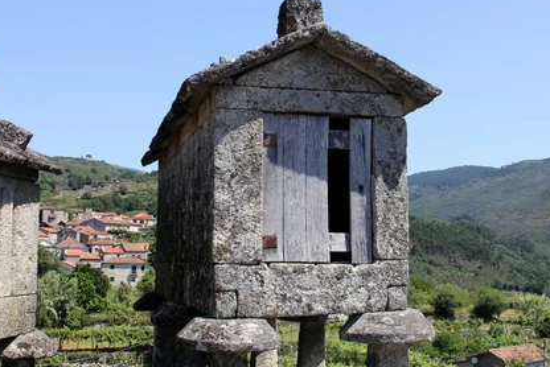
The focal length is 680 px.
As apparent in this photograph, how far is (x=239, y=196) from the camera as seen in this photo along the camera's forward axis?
5.71 m

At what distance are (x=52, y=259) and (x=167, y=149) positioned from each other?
50.9 metres

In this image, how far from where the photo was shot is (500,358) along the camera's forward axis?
30.0 meters

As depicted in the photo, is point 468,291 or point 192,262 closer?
point 192,262

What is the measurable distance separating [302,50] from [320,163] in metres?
1.01

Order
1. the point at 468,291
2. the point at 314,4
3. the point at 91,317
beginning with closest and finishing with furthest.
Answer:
the point at 314,4
the point at 91,317
the point at 468,291

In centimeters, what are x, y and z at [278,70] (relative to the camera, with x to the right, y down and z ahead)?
(3, -99, 594)

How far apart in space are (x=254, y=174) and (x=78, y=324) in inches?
1529

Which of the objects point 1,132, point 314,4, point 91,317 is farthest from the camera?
point 91,317

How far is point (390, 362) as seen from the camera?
5.90m

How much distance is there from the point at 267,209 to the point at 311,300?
857 mm

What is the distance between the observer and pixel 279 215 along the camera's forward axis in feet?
19.2

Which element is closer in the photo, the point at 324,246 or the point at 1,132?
the point at 324,246

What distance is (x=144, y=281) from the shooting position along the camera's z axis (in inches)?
1955

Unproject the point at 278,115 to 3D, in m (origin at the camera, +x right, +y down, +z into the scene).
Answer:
(0.03, -0.60, 5.97)

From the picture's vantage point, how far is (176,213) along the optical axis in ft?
25.8

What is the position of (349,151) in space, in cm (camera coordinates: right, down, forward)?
(68, -29, 618)

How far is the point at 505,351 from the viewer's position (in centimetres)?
3132

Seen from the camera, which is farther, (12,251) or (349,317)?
(12,251)

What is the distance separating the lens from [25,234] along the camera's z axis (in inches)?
308

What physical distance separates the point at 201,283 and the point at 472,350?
3770cm

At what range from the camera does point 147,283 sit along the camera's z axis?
4813 centimetres

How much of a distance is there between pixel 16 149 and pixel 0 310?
6.23ft
